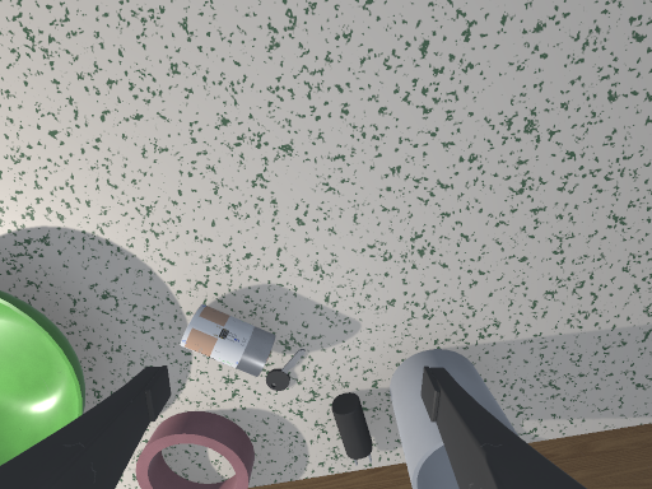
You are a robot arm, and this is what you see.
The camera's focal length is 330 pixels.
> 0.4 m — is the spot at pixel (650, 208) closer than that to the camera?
yes
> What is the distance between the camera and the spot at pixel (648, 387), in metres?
approx. 0.280 m
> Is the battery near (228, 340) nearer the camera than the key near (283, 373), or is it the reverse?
the battery
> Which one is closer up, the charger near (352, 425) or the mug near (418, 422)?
the mug
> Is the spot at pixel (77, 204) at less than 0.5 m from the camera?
yes
